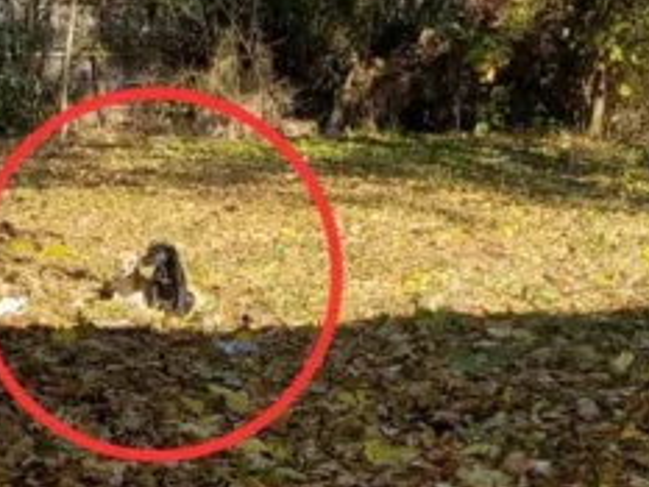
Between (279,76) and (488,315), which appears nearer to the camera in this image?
(488,315)

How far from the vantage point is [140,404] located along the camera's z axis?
14.4ft

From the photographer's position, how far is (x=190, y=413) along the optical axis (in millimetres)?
4344

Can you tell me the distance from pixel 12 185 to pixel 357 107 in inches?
189

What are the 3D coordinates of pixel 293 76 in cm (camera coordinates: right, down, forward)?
(-28, -151, 1253)

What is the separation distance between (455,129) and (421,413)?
861cm

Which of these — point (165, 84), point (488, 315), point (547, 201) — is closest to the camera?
point (488, 315)

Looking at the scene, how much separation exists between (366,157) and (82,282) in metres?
5.22

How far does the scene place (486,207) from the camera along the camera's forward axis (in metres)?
8.54

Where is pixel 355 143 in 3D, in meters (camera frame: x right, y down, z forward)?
(0.25, -0.85, 11.79)

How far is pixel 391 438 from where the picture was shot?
4.19 metres

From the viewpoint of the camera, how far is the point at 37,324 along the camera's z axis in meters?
5.24

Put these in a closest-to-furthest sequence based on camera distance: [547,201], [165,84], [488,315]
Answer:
[488,315] < [547,201] < [165,84]

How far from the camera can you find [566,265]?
22.1ft

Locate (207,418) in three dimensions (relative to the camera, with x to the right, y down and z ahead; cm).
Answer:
(-37, 54, 431)

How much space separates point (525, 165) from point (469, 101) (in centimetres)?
235

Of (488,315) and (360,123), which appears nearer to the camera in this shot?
(488,315)

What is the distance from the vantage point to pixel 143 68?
12.1 m

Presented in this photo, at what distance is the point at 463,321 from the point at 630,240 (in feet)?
6.96

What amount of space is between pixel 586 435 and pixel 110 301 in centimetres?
219

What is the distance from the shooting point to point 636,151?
38.0 feet

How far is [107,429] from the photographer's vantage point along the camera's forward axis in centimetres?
413
